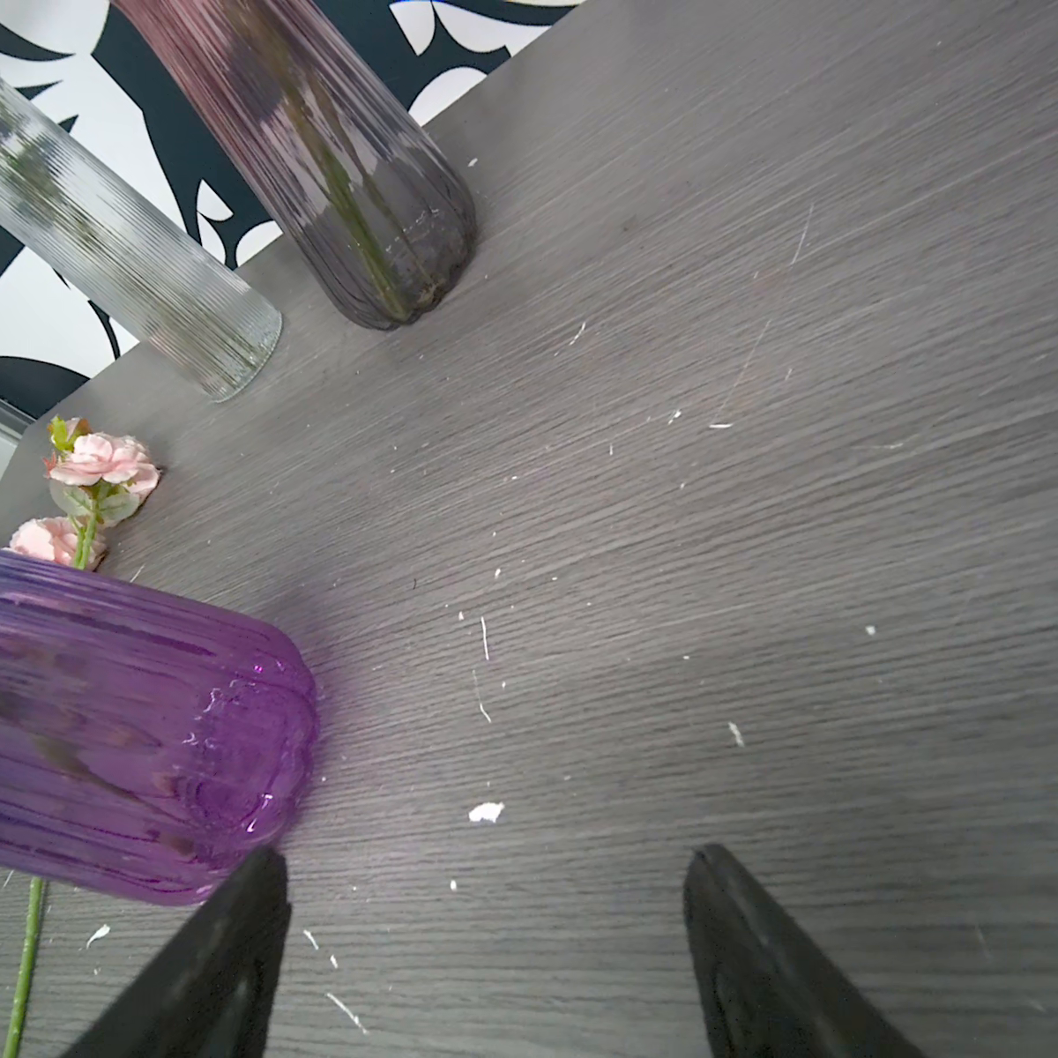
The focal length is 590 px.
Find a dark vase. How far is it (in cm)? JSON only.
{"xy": [365, 196], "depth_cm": 28.4}
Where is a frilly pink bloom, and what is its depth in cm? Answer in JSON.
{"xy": [107, 457], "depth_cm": 42.1}
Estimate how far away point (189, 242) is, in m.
0.41
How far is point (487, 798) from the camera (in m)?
0.19
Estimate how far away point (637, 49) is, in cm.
33.1
